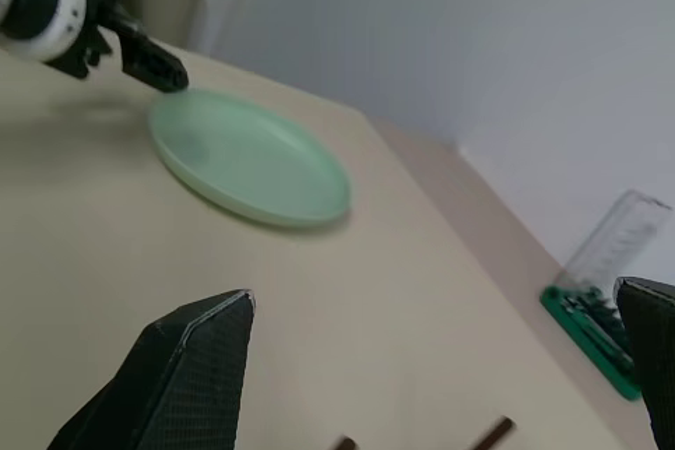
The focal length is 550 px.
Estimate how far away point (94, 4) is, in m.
0.35
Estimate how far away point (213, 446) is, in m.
0.08
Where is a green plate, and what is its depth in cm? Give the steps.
Position in the image: (253, 161)
Endpoints: (151, 111), (347, 209)
Apparent size = √((347 - 151)² + (209 - 111)²) = 219 px
True size ≈ 19.3 cm
Depth = focal length × true size / apparent size = 550 × 19.3 / 219 = 48.5 cm
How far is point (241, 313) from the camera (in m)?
0.10
